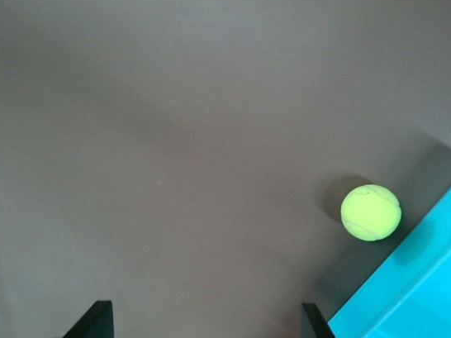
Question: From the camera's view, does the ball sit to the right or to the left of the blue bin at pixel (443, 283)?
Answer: left

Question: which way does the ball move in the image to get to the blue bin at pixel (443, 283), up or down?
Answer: down

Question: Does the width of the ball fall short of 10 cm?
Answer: yep

